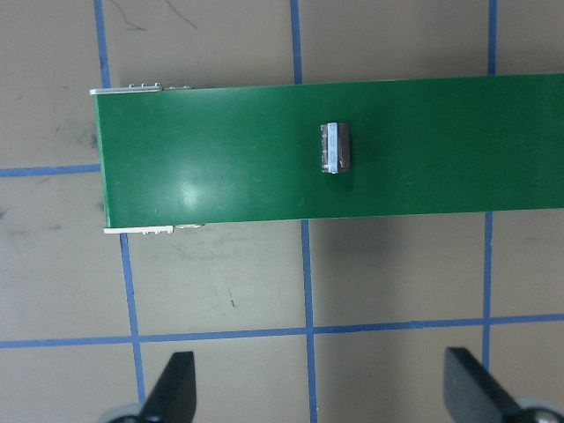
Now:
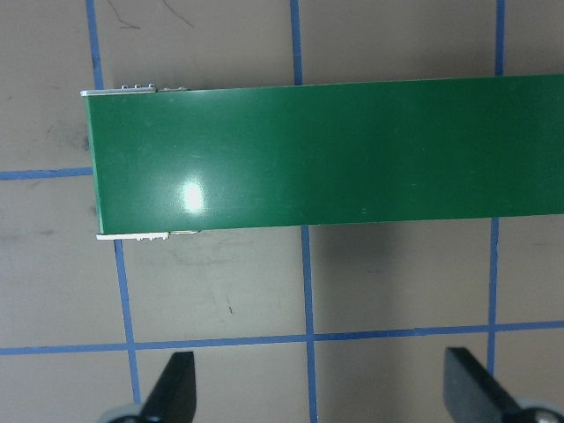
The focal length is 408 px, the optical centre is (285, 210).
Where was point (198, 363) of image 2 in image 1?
[200, 357]
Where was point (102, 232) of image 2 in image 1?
[109, 225]
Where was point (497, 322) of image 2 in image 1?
[491, 315]
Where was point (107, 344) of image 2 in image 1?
[113, 336]
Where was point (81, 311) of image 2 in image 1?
[87, 304]
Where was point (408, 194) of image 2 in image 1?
[404, 189]
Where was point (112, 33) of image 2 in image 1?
[119, 35]
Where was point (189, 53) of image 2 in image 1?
[194, 54]
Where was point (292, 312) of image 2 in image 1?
[292, 305]
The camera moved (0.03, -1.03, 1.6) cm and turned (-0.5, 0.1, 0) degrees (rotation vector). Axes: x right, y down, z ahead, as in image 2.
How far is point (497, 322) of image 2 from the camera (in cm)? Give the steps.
Match in image 1: (491, 315)
Lens distortion: small
Corrected for the turn = (491, 315) rotated by (0.5, -0.1, 0) degrees = (490, 311)
Disparity in y = 311 - 322 = -11 px
Pixels from centre = 311 - 210 = 101 px
Depth = (focal length * move down - pixels from centre * move ahead) / disparity = (408 * (-1.03) - 101 * 1.6) / (-11) = (-420.24 - 161.6) / (-11) = -581.84 / (-11) = 52.9 cm
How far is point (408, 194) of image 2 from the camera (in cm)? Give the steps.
Match in image 1: (404, 189)
Lens distortion: small
Corrected for the turn = (404, 189) rotated by (0.5, -0.1, 0) degrees = (403, 185)
Disparity in y = 185 - 194 = -9 px, too small to triangulate
Depth by eye ≈ 44.1 cm
